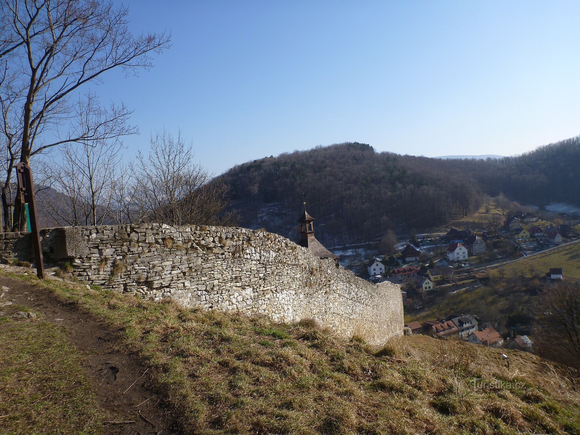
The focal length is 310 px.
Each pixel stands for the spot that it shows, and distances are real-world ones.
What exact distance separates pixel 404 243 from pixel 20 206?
66641mm

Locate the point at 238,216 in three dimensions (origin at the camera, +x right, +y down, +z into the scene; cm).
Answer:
(-414, -8, 2489)

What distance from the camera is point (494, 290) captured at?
135ft

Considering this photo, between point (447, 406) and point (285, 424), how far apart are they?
2196 millimetres

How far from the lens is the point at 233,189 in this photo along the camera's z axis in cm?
4953

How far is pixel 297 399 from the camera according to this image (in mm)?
3480

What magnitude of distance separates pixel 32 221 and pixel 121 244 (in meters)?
1.65

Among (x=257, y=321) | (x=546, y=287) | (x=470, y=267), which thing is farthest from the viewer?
(x=470, y=267)

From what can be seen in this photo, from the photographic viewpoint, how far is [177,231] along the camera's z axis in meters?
7.25

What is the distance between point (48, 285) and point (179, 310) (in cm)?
240

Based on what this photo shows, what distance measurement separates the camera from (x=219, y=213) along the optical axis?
1032 inches

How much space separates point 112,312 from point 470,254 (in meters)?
63.4

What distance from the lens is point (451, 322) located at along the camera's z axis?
32.4 metres

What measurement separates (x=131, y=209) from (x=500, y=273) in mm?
48717

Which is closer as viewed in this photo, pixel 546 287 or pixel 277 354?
pixel 277 354

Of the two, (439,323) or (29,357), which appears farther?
(439,323)

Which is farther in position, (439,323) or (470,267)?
(470,267)

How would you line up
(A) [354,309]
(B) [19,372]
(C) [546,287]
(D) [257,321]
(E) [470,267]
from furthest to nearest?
(E) [470,267] > (C) [546,287] > (A) [354,309] > (D) [257,321] > (B) [19,372]

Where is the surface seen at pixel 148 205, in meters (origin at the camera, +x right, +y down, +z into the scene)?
(-7.75, -0.68, 17.03)

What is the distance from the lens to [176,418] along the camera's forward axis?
3.01m

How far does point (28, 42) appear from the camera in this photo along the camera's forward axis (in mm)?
9500

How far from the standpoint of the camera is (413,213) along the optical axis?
75.1 meters

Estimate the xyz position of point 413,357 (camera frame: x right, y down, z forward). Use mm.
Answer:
(2252, 2540, 5641)
